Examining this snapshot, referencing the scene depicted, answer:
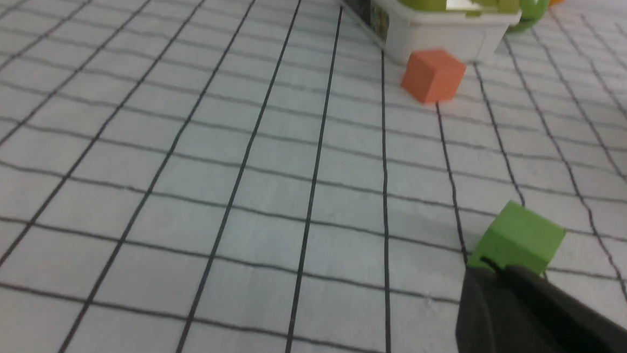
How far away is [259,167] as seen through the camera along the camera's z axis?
1.055ft

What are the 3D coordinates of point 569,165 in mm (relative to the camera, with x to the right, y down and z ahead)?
(205, -8, 396)

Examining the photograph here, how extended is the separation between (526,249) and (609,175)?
0.195 metres

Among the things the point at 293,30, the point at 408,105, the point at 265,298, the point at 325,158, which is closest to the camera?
the point at 265,298

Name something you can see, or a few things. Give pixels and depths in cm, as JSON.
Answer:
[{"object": "green cube", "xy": [518, 238], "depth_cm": 25.8}]

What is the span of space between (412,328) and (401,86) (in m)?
0.252

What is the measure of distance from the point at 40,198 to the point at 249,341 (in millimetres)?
142

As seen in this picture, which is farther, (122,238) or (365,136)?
(365,136)

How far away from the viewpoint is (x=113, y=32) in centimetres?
42.4

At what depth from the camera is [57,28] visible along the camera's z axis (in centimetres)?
41.2

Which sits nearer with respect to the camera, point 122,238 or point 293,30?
point 122,238

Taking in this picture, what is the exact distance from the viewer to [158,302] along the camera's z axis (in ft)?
0.759

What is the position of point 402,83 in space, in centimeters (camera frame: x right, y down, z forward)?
(7.9, -8.4, 44.2)

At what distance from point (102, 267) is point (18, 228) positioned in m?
0.051

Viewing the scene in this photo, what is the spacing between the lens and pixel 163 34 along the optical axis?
0.436m

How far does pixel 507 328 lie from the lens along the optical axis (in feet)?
0.296

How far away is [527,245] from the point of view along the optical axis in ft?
0.836

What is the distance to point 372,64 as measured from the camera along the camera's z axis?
0.468 meters
